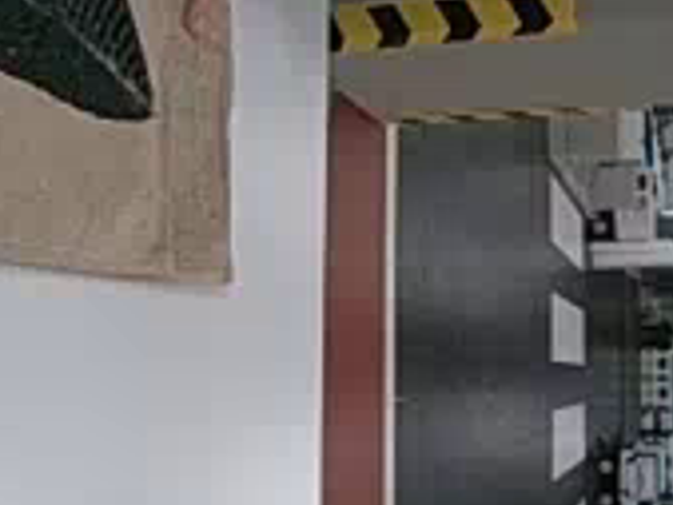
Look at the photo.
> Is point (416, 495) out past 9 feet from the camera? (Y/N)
Y
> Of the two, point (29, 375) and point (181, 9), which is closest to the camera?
point (29, 375)
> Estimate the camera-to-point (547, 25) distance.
7.2 feet
